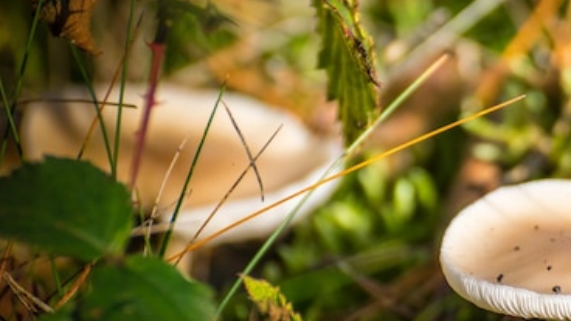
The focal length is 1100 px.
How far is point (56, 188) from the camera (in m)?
0.193
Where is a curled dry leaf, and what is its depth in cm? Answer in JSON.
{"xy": [61, 8], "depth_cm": 22.2}
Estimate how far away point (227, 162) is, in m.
0.323
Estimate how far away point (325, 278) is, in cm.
31.3
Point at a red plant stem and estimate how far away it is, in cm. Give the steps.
Location: (149, 96)
Opposite edges: (132, 189), (163, 16)
Size in the image = sqrt((163 - 132)^2 + (189 - 16)^2) = 176 px
Real size: about 3.6 cm
Distance = focal length * real size / size in the image = 1100 * 3.6 / 176 = 22.5 cm
